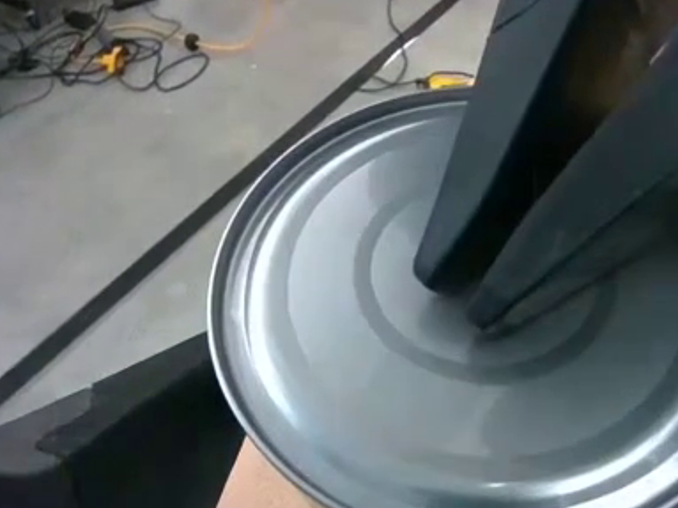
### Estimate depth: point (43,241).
It's about 173.7 centimetres away.

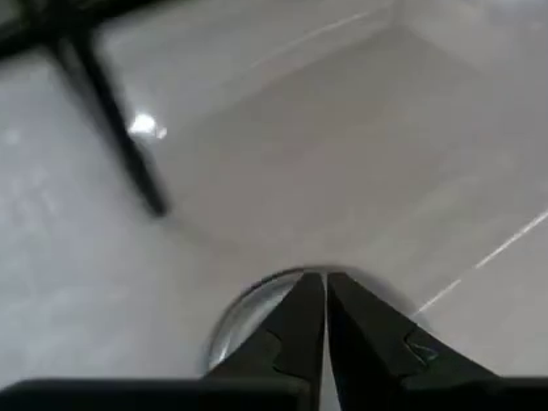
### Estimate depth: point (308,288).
It's about 9.4 centimetres away.

